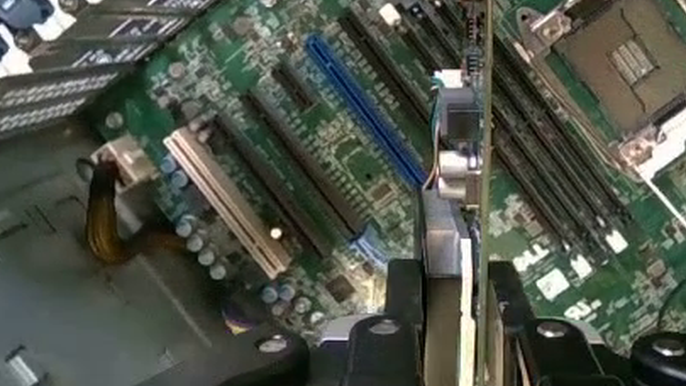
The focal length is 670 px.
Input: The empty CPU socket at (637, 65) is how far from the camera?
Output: Approximately 31.4 cm.
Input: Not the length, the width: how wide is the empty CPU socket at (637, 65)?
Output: 4.9 cm, roughly.
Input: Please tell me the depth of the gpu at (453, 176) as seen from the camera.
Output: Around 15.5 cm.
